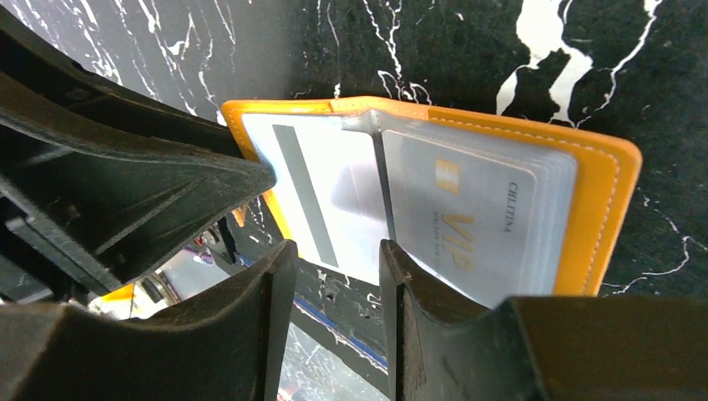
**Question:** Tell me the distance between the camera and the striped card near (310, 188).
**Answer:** I'd say 17.0 centimetres.

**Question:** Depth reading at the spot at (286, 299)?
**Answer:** It's 12.8 centimetres away.

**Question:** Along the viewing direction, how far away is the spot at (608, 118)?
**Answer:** 9.1 centimetres.

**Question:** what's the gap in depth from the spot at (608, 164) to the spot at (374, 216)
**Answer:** The spot at (374, 216) is farther by 6.7 centimetres.

